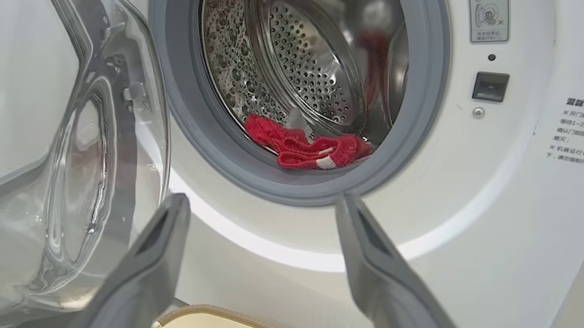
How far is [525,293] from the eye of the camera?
327 mm

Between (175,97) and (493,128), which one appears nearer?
(493,128)

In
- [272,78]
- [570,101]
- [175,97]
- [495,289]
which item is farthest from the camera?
[272,78]

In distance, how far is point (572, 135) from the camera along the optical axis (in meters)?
0.26

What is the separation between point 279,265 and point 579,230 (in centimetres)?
28.5

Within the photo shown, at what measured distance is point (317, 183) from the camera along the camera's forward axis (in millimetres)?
402

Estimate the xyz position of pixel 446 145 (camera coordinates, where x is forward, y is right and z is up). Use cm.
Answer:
(31.9, 12.3, 1.5)

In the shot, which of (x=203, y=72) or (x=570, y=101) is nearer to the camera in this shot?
(x=570, y=101)

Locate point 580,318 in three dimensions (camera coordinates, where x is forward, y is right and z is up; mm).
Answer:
(644, 466, -251)

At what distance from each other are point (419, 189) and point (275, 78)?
1.505 feet

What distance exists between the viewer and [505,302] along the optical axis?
33.9 cm

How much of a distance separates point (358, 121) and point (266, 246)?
0.35 meters

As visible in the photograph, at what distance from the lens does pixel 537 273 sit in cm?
31.4

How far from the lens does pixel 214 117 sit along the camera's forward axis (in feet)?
1.58

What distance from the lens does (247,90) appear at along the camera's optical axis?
663mm

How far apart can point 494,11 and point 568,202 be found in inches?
5.59

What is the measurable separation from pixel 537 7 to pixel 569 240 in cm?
16.7

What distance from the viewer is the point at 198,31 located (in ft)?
1.49

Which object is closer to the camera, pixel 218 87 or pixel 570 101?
pixel 570 101

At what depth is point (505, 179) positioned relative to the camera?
0.30 meters

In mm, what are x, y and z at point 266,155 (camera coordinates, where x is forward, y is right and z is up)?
(489, -35, 11)

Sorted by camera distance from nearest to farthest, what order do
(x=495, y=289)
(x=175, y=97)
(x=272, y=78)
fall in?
(x=495, y=289), (x=175, y=97), (x=272, y=78)

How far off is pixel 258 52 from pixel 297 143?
0.30 metres
